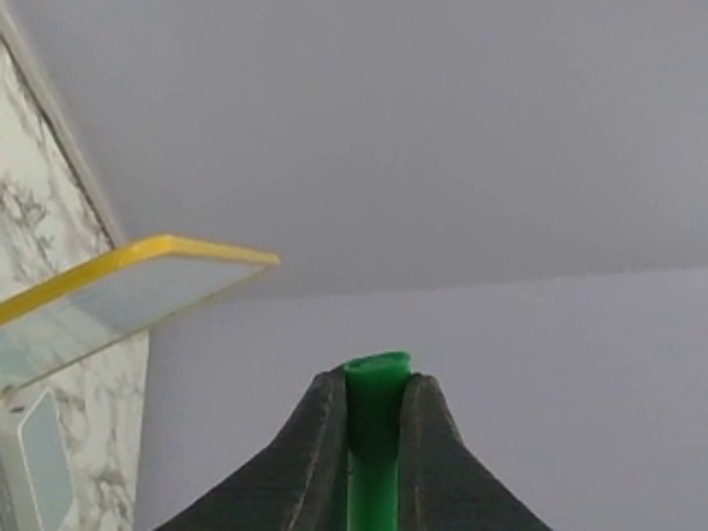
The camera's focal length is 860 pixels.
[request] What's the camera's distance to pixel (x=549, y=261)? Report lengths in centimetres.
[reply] 102.8 centimetres
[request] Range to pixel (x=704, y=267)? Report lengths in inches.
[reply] 40.9 inches
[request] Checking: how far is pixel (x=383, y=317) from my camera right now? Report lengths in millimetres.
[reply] 1055 millimetres
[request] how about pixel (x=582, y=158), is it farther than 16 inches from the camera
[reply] yes
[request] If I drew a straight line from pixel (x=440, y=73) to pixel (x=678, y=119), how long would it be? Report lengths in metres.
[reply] 0.248 metres
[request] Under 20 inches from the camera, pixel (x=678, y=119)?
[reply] no
